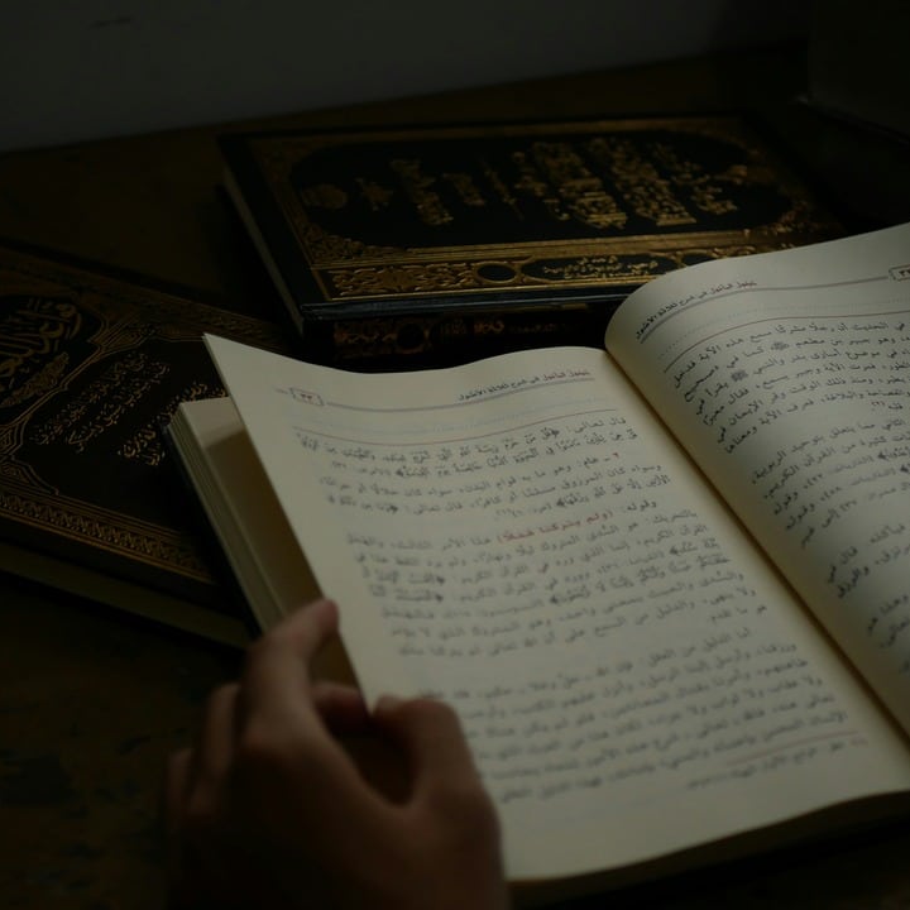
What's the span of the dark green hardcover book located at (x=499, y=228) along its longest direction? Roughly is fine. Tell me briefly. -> Tip to tip, the dark green hardcover book located at (x=499, y=228) measures about 22 centimeters.
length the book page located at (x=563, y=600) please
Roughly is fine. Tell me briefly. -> Tip to tip, the book page located at (x=563, y=600) measures about 24 centimeters.
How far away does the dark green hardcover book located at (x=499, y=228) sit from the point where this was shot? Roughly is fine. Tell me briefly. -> Measured from the camera, the dark green hardcover book located at (x=499, y=228) is 73 centimeters away.
